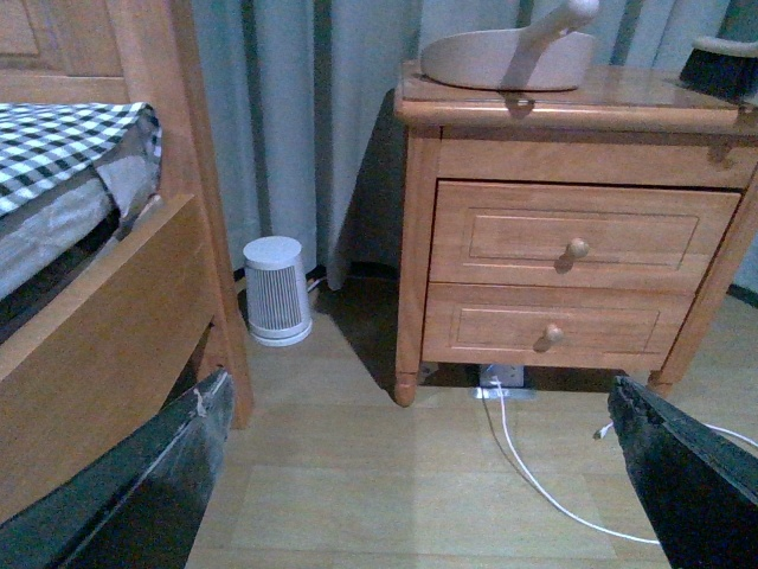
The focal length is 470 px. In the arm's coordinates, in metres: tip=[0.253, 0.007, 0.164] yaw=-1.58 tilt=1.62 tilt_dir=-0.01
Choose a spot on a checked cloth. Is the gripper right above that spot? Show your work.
Checked cloth: at (59, 135)
Going straight down, the gripper lands: below the image
Error right in the image ≈ -0.279 m
Error up in the image ≈ 0.330 m
Image right, in the arm's axes = (cos(yaw), sin(yaw)) = (cos(-1.58), sin(-1.58)) = (-0.009, -1.000)
Image up, in the arm's axes = (-sin(yaw), cos(yaw)) = (1.000, -0.009)
Move = error right * image right + error up * image up = -0.279 * (-0.009, -1.000) + 0.330 * (1.000, -0.009) = (0.333, 0.276) m
Target = tip + move = (0.253, 0.007) + (0.333, 0.276) = (0.586, 0.283) m
Distance to move = sqrt(0.333^2 + 0.276^2) = 0.433 m
Lined up (within 0.02 m)? 0.433 >= 0.02, so no
